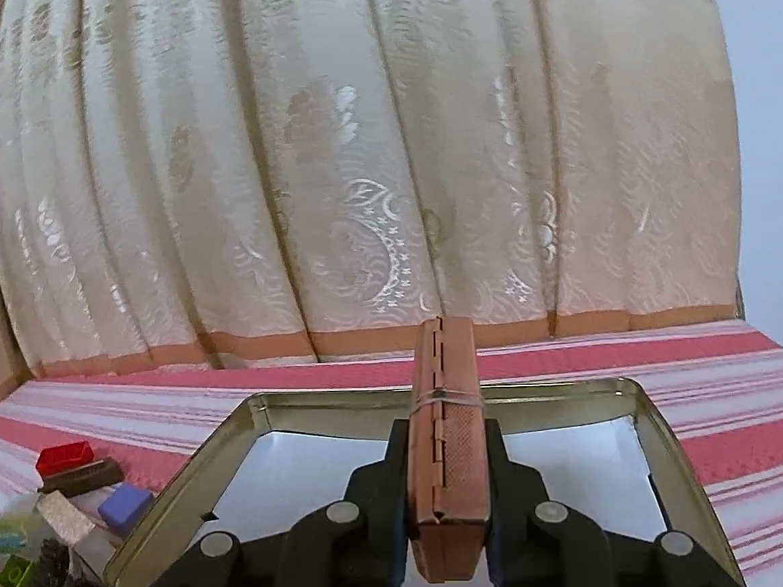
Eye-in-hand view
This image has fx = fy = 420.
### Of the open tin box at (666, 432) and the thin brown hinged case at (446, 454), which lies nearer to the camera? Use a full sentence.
Between the open tin box at (666, 432) and the thin brown hinged case at (446, 454), the lens is nearest to the thin brown hinged case.

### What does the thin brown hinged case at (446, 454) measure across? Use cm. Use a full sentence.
The physical width of the thin brown hinged case at (446, 454) comes out to 1.8 centimeters.

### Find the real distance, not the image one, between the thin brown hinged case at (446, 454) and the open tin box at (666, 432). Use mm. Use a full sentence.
Measured in 3D, the distance from the thin brown hinged case at (446, 454) to the open tin box at (666, 432) is 174 millimeters.

